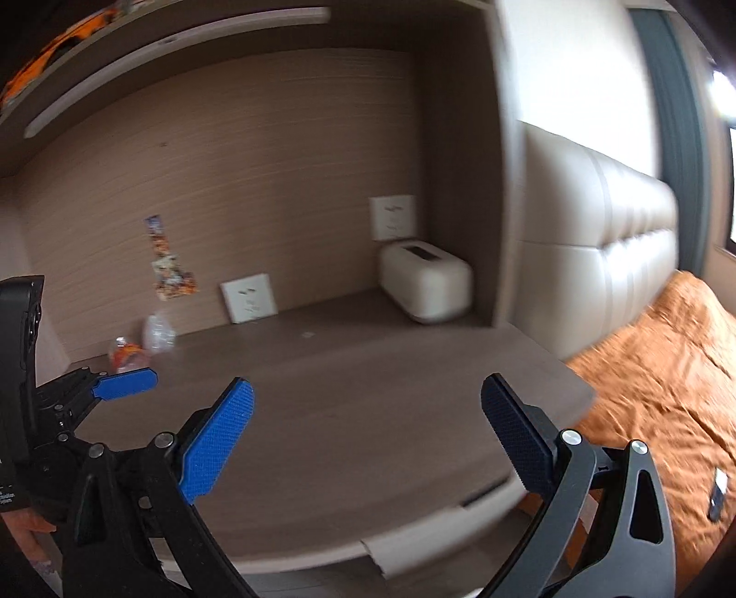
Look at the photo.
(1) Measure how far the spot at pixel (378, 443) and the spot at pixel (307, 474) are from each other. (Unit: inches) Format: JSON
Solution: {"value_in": 3.0}
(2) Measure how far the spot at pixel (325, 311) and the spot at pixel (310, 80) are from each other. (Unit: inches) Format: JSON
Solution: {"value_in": 16.3}
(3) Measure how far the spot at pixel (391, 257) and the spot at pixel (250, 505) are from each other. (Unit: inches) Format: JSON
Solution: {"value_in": 16.6}
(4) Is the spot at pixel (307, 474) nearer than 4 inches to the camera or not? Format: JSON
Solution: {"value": false}
